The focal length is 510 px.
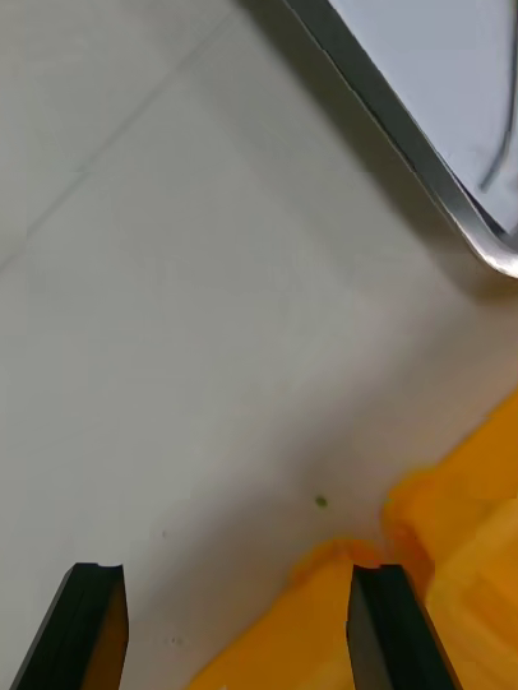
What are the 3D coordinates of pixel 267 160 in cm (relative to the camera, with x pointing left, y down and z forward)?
(-0.4, -8.0, 21.7)

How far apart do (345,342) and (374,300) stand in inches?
0.96

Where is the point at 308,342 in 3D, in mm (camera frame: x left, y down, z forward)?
(-23, -1, 237)

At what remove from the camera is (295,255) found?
22.6 centimetres

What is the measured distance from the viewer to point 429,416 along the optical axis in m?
0.263

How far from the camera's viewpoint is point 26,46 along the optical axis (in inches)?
7.49

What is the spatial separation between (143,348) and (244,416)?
0.189 ft

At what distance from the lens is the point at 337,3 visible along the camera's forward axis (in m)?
0.206

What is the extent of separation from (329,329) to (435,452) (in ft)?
0.306

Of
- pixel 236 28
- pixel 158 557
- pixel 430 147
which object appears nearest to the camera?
pixel 236 28

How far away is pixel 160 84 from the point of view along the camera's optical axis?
20.1 cm

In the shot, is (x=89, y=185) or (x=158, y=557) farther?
(x=158, y=557)

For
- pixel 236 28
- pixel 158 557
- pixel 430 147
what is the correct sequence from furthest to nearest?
pixel 158 557 > pixel 430 147 > pixel 236 28

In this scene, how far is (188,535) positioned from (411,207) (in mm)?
192

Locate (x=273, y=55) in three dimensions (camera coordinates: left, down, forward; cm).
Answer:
(-0.6, -12.0, 20.6)

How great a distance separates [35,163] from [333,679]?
0.806ft

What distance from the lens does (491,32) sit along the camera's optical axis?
21.9 centimetres

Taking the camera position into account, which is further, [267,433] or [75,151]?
[267,433]

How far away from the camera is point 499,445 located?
0.806 feet

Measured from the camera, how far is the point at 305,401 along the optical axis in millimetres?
244

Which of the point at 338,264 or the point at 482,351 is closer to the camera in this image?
the point at 338,264

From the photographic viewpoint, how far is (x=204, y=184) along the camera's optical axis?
213 mm

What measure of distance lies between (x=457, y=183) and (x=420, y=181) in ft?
0.060
